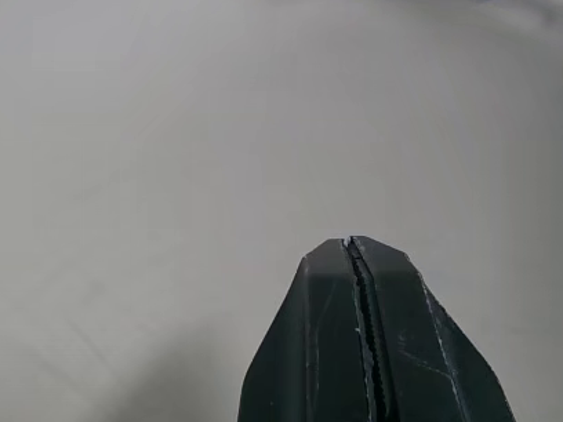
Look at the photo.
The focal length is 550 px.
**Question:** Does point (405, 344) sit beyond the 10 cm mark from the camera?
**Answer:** No

